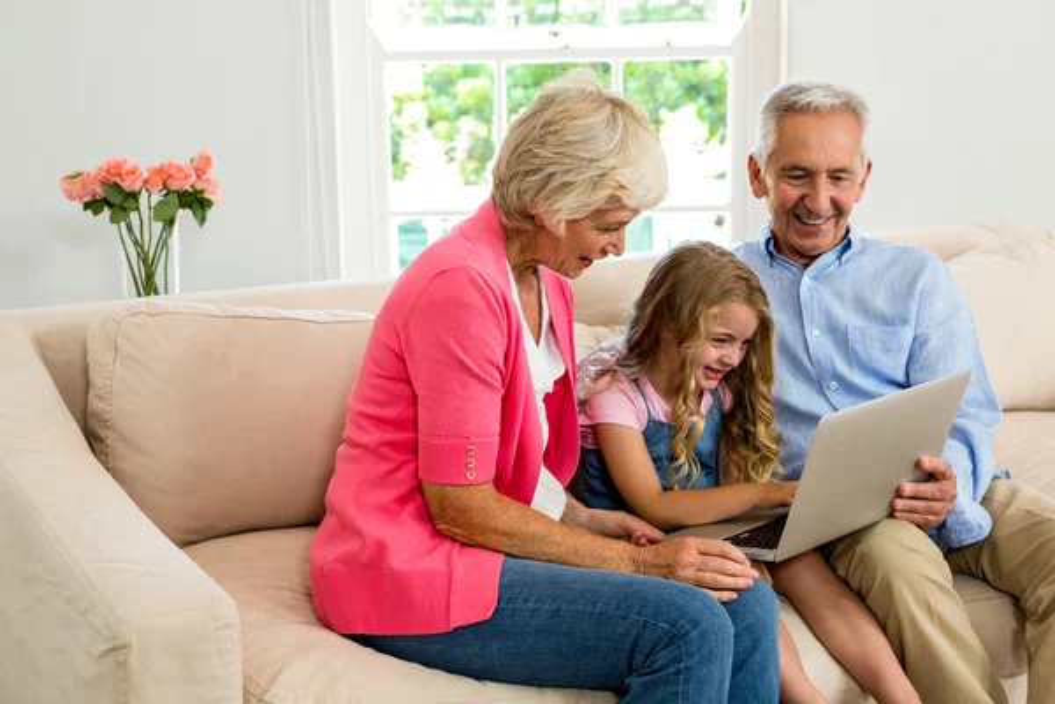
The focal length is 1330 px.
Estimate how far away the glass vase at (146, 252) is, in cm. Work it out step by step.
Opposite edges: (142, 215), (142, 297)
Physical span: about 18.5 cm
Span in the image = 297 - 215 = 82 px
Depth = focal length * physical span / span in the image = 1330 * 18.5 / 82 = 300.1 cm
